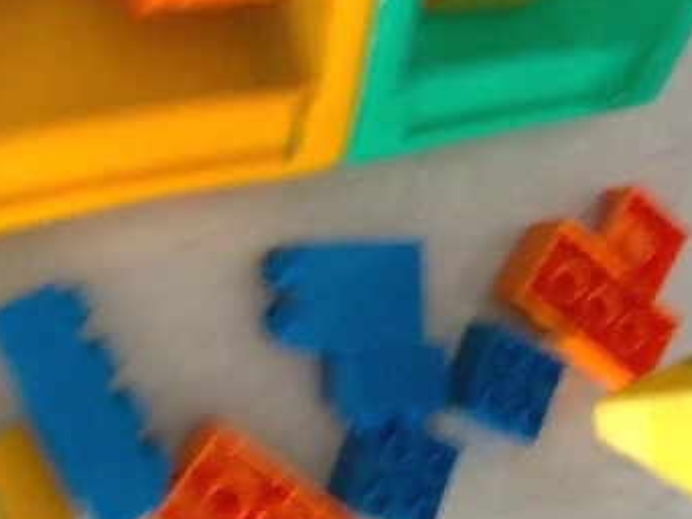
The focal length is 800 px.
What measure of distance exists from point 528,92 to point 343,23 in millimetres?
79

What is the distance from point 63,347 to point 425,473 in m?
0.113

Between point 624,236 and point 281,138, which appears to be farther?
point 624,236

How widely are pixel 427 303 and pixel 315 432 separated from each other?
57 millimetres

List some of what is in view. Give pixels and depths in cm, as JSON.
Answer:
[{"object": "yellow bin", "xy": [70, 167], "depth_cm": 19.5}, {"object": "green bin", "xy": [575, 67], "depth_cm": 24.6}]

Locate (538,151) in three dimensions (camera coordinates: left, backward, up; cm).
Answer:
(-7.2, -29.1, 4.0)

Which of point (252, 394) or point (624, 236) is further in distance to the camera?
point (624, 236)

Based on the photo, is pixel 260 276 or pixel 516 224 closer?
pixel 260 276

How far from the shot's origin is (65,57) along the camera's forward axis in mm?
229

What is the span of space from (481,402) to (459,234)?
0.060m

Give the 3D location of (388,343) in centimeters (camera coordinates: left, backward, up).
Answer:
(-1.3, -23.5, -2.4)

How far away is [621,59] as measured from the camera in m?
0.253

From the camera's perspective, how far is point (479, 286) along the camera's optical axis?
0.923ft

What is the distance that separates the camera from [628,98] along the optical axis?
0.264m

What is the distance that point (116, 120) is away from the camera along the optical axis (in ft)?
0.632

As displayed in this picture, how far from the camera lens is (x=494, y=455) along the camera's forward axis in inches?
11.12

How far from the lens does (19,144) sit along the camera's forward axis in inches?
7.28

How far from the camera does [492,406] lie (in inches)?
10.21
